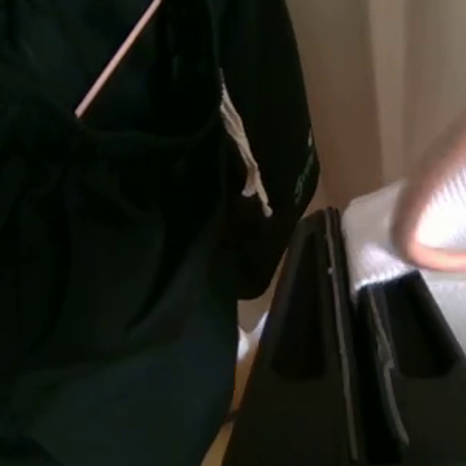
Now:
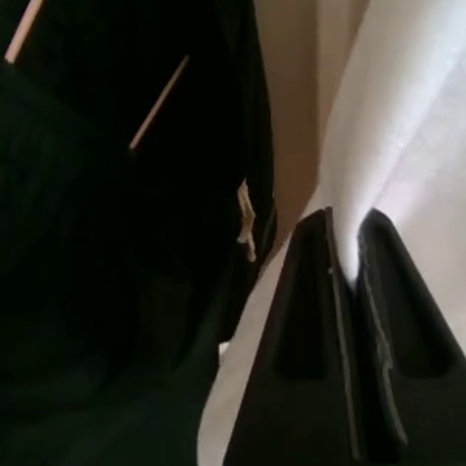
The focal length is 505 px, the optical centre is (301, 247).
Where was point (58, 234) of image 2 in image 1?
out of view
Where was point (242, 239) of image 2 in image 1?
[248, 191]
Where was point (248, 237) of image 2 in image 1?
[257, 190]
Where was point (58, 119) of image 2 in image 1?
out of view
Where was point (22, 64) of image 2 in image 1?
out of view
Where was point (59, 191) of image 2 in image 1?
out of view
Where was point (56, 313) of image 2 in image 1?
out of view
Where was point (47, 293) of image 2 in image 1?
out of view
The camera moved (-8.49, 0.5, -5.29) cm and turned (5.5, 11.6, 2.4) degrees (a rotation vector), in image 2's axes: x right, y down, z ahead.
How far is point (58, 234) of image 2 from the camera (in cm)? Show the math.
Match in image 1: out of view, so can't triangulate
Depth by eye ~ 25.1 cm
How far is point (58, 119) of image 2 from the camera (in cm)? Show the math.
Match in image 1: out of view, so can't triangulate
Depth by eye ~ 23.9 cm
